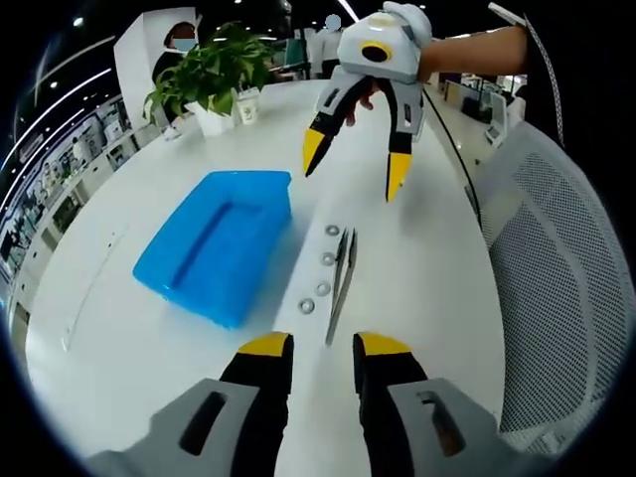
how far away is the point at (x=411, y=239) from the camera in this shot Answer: 21.6 cm
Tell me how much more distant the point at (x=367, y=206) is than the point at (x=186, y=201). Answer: 4.9 cm
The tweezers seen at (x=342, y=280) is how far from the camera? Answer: 19.0 cm
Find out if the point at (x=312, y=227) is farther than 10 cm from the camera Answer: yes
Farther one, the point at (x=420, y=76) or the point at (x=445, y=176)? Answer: the point at (x=445, y=176)
